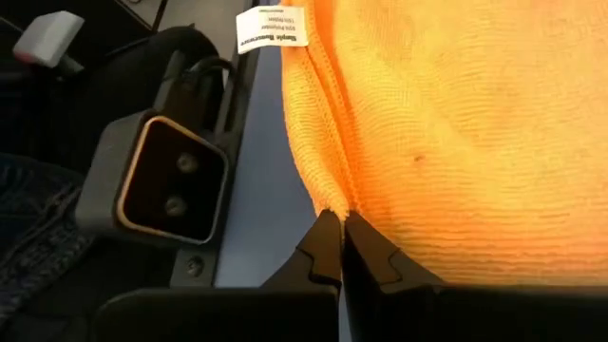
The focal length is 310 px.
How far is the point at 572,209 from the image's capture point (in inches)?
3.62

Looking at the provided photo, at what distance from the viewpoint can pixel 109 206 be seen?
102 mm

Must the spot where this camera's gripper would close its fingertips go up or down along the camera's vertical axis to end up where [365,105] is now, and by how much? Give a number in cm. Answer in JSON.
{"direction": "up", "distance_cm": 4.6}

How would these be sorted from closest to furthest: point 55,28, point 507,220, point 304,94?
point 507,220
point 304,94
point 55,28

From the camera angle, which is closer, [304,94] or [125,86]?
[304,94]

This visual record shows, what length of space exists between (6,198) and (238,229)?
363 mm

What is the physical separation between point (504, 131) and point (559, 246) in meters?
0.041

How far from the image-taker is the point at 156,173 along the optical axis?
11.6 centimetres

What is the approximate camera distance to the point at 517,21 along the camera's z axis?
0.118m

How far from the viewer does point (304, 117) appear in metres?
0.128

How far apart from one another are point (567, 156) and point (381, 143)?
0.059 metres

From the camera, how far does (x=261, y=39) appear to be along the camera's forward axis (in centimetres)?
13.9

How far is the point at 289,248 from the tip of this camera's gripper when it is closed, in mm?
27

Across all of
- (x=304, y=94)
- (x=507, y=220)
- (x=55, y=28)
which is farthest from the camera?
(x=55, y=28)

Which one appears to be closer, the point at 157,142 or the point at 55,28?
the point at 157,142

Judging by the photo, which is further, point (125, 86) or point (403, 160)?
point (125, 86)

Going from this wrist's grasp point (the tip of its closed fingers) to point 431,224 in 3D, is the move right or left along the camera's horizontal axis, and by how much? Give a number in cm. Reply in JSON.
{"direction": "right", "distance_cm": 3.3}

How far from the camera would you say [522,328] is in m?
0.034

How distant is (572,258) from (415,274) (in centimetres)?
6.2

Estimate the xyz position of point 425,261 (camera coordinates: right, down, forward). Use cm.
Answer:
(4.1, 3.0, 10.2)

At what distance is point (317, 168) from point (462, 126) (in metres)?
0.056

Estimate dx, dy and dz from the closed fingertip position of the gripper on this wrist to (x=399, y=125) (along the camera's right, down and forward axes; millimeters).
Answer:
(26, -36, 9)

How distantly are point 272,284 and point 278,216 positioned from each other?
0.076m

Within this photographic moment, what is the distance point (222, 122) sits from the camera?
16.7 cm

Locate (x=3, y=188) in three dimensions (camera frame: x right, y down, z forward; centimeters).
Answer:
(-33.2, 1.8, 33.6)

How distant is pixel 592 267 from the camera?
0.286 ft

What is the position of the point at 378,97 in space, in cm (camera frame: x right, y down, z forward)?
(3.1, -3.1, 12.6)
